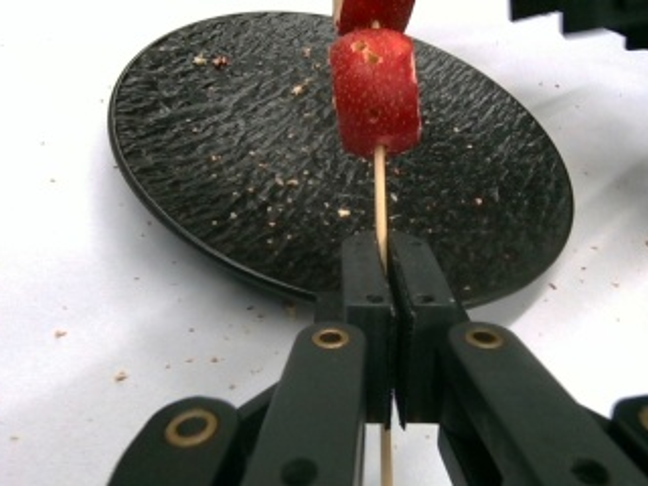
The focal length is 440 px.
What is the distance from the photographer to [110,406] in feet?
0.41

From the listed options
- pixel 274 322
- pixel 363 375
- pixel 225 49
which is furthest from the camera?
pixel 225 49

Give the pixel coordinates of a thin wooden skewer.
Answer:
[379, 191]

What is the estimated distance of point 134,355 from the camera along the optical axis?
136 millimetres

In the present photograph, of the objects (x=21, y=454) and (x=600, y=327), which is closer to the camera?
(x=21, y=454)

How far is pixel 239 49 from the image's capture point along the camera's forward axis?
23.4 centimetres

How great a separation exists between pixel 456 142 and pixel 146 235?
0.16m

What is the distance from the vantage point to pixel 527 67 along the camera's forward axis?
0.33 m

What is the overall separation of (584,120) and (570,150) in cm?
4.9

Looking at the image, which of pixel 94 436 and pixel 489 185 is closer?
pixel 94 436

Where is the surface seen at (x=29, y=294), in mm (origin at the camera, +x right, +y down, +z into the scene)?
(-94, 17, 142)

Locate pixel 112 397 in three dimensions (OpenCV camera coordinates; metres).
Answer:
(-0.061, 0.044, 0.127)

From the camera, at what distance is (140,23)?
264 millimetres

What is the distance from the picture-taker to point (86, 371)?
0.428ft

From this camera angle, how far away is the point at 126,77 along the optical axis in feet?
0.62

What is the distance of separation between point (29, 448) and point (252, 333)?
66mm

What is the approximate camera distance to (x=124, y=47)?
0.800 feet
